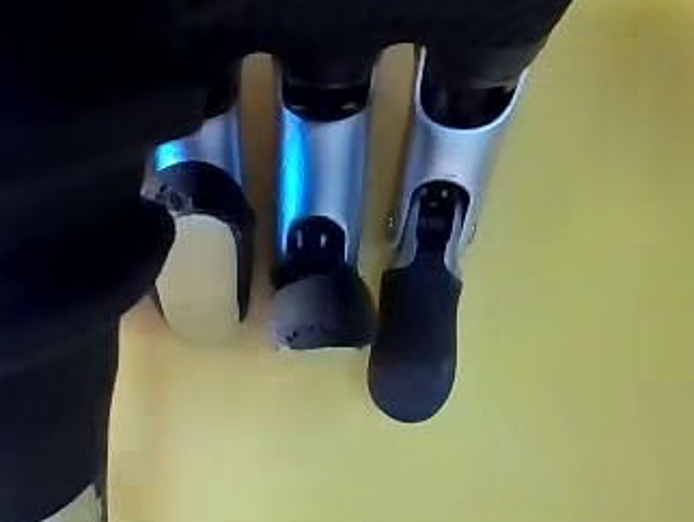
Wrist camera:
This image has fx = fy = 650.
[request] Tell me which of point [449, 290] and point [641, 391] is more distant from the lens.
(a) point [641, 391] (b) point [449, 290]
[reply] a
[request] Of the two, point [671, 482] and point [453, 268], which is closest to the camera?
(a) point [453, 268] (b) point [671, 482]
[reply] a
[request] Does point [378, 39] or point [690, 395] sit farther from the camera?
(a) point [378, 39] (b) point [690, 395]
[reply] b
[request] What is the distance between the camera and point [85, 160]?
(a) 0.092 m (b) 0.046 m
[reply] b
